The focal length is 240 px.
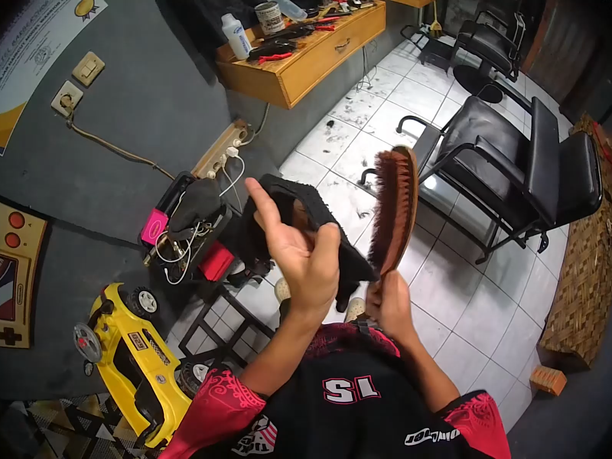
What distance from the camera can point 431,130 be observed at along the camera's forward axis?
116.1cm

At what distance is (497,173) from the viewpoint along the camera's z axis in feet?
2.134

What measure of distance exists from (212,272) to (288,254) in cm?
95.9

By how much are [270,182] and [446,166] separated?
811mm

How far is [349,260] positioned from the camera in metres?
0.242

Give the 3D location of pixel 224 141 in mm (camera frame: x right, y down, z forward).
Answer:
(-342, -371, 896)

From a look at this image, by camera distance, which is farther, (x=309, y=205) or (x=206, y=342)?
(x=206, y=342)

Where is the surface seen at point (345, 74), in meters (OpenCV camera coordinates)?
(0.291, -1.130, 1.429)

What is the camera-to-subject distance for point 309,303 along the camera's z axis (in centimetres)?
21.2

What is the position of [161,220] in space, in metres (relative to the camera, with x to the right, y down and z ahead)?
(-0.548, -0.039, 0.772)

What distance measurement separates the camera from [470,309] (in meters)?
1.060

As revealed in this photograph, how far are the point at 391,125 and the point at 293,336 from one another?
5.287ft

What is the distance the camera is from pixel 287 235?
222mm

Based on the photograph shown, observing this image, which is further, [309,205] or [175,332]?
[175,332]

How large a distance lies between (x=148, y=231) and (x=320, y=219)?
80.8cm

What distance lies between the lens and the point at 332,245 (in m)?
0.191

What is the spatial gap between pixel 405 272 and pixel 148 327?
124.2 cm

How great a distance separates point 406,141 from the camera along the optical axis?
1.383 meters

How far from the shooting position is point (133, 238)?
2.698ft

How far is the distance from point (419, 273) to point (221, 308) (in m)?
1.210
